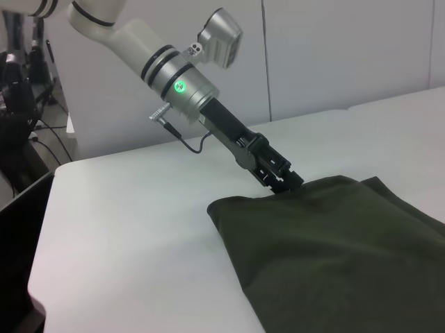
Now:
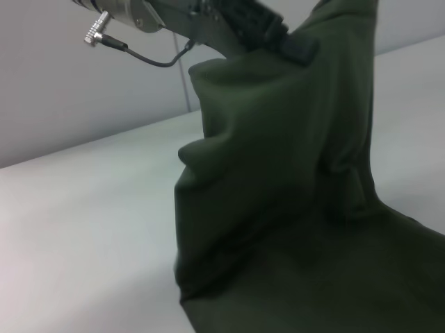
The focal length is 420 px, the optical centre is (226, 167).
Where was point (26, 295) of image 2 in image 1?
[118, 281]
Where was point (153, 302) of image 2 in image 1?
[233, 308]
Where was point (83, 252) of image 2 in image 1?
[168, 248]
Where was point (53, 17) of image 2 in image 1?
[157, 22]
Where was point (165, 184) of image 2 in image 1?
[245, 191]
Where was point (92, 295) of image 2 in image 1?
[177, 290]
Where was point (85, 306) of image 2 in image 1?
[170, 300]
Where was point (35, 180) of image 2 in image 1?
[126, 172]
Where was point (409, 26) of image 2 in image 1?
out of view
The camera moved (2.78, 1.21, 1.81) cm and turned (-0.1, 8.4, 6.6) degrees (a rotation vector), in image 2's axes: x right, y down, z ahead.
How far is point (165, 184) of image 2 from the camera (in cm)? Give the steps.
In image 1: (245, 191)
Lens distortion: small
With the camera's turn undone = (245, 191) rotated by (0.1, -8.4, -6.6) degrees = (186, 192)
Disparity in x = 186 - 165 = 21 px
Pixels from centre = 186 - 226 = -40 px
Depth = (focal length · move right - pixels from centre · move ahead) / disparity = (420 · 2.78 - (-40) · 1.81) / 21 = (1167.6 - (-72.4)) / 21 = 1240 / 21 = 59.0 cm
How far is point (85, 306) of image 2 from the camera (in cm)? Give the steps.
In image 1: (170, 300)
Lens distortion: small
With the camera's turn undone = (170, 300) rotated by (0.1, -8.4, -6.6) degrees = (122, 312)
Disparity in x = 122 - 85 = 37 px
Pixels from centre = 122 - 226 = -104 px
Depth = (focal length · move right - pixels from centre · move ahead) / disparity = (420 · 2.78 - (-104) · 1.81) / 37 = (1167.6 - (-188.24)) / 37 = 1355.84 / 37 = 36.6 cm
